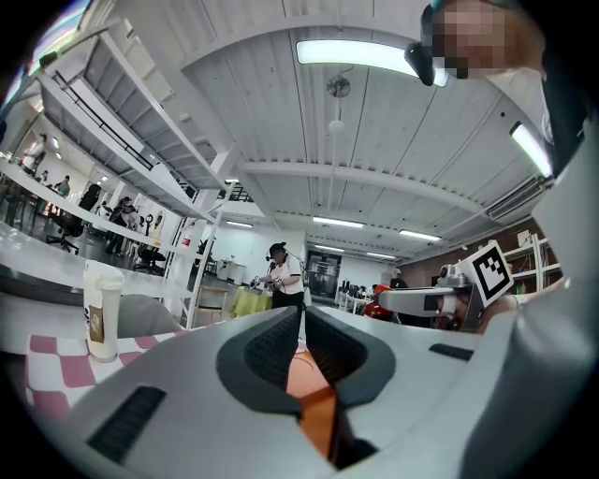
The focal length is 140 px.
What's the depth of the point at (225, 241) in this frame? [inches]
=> 194.4 in
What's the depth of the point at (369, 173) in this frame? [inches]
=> 80.8 in
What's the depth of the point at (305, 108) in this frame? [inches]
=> 53.2 in
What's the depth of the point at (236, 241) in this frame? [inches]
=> 192.8 in
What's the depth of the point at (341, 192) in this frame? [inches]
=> 112.0 in
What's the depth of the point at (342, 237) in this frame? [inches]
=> 188.6 in
